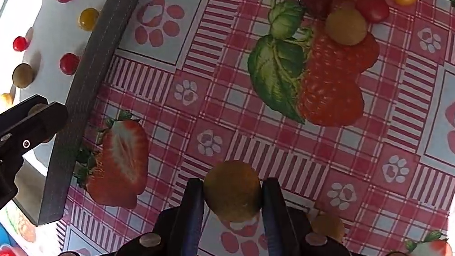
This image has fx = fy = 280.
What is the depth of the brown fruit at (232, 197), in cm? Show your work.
True size ≈ 2.6 cm
Endpoints: (232, 160), (232, 221)
Size in the image = 221 - 160 = 61 px
Distance from the camera = focal length × true size / size in the image = 280 × 2.6 / 61 = 11.9 cm
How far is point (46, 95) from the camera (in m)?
0.244
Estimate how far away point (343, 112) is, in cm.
17.3
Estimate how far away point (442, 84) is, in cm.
15.3
